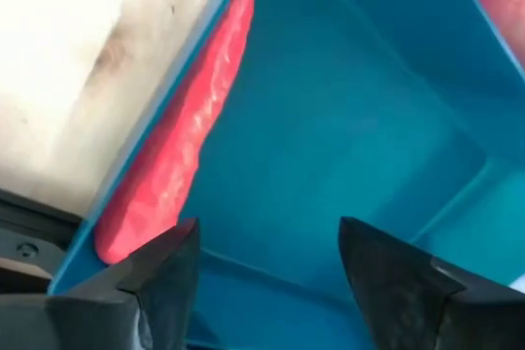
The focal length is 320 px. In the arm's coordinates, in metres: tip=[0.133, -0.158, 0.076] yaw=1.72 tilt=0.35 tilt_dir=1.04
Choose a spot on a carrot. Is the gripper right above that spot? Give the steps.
Carrot: at (181, 146)
Going straight down, the gripper lands at: (218, 134)
Offset right in the image ≈ -0.023 m
Offset up in the image ≈ 0.013 m, ignoring height (the point only appears below the landing spot because of the viewpoint)
Image right, in the arm's axes = (cos(yaw), sin(yaw)) = (cos(1.72), sin(1.72)) = (-0.149, 0.989)
Image up, in the arm's axes = (-sin(yaw), cos(yaw)) = (-0.989, -0.149)
Move = offset right × image right + offset up × image up = -0.023 × (-0.149, 0.989) + 0.013 × (-0.989, -0.149) = (-0.009, -0.025) m
Goal = tip + move = (0.133, -0.158) + (-0.009, -0.025) = (0.124, -0.183) m
Distance to move = √((-0.009)² + (-0.025)²) = 0.027 m
Lined up (within 0.02 m)? 0.027 ≥ 0.02, so no
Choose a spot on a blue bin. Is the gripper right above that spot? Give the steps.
Blue bin: at (335, 146)
Going straight down, the gripper lands at: (218, 134)
Offset right in the image ≈ 0.076 m
Offset up in the image ≈ -0.017 m
Image right, in the arm's axes = (cos(yaw), sin(yaw)) = (cos(1.72), sin(1.72)) = (-0.149, 0.989)
Image up, in the arm's axes = (-sin(yaw), cos(yaw)) = (-0.989, -0.149)
Move = offset right × image right + offset up × image up = 0.076 × (-0.149, 0.989) + (-0.017) × (-0.989, -0.149) = (0.005, 0.078) m
Goal = tip + move = (0.133, -0.158) + (0.005, 0.078) = (0.138, -0.080) m
Distance to move = √(0.005² + 0.078²) = 0.078 m
Lined up (within 0.02 m)? 0.078 ≥ 0.02, so no
